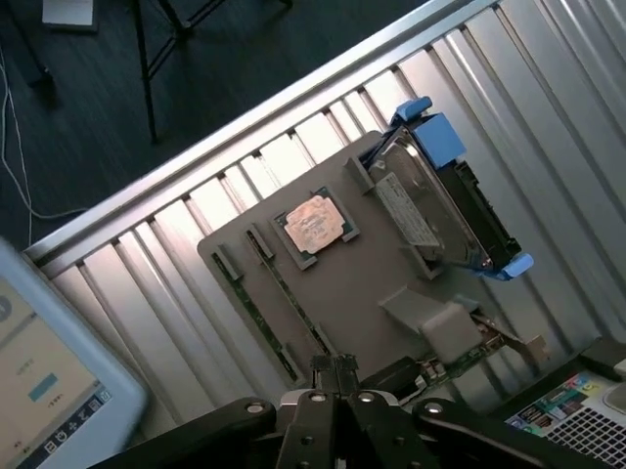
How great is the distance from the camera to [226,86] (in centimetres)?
118.5

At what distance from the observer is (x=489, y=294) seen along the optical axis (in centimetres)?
37.6

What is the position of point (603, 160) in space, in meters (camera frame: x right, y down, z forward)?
(0.290, -0.078, 0.378)

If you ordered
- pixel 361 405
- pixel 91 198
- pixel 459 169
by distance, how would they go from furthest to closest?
pixel 91 198 → pixel 459 169 → pixel 361 405

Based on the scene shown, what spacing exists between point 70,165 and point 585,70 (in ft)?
4.279

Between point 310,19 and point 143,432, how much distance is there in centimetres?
121.8

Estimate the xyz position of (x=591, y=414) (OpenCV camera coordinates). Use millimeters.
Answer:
(226, 142, 308)

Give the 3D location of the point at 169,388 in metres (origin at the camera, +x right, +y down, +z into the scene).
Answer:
(-0.136, 0.142, 0.365)

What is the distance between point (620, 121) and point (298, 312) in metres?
0.369

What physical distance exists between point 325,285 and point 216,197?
134mm

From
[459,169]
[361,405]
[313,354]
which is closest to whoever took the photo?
[361,405]

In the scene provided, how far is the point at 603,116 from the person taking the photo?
1.243ft

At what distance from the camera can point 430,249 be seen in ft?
0.975

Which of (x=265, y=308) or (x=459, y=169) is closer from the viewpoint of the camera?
(x=459, y=169)

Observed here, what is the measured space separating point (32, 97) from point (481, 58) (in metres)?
1.354

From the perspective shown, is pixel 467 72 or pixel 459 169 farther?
pixel 467 72

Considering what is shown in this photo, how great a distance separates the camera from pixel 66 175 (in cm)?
118.7

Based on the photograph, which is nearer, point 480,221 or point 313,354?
point 480,221

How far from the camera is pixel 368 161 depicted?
12.99 inches

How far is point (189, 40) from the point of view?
1.191 m

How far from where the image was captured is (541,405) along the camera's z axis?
0.345 meters

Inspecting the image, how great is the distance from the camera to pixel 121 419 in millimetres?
329

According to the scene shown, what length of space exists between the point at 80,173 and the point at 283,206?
108.7cm
